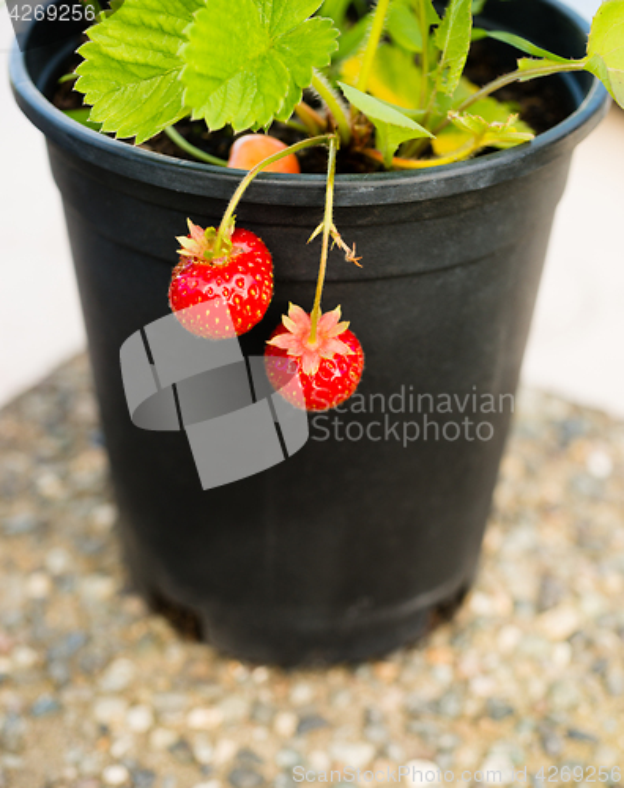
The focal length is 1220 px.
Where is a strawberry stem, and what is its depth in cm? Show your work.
Pixel: (325, 235)
Edge pixels: (312, 344), (336, 136)
Size in pixels = √((336 - 312)² + (344 - 136)²) = 209 px
Physical size ≈ 5.2 cm
Depth = focal length × physical size / size in pixels = 1220 × 5.2 / 209 = 30.4 cm
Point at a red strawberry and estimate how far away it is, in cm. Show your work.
Pixel: (221, 282)
Edge pixels: (204, 336), (237, 229)
Size in pixels = √((237 - 204)² + (336 - 229)²) = 112 px
Physical size ≈ 2.9 cm
Depth = focal length × physical size / size in pixels = 1220 × 2.9 / 112 = 31.6 cm
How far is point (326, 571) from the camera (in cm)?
44.9
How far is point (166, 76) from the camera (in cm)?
32.5
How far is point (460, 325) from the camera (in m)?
0.39
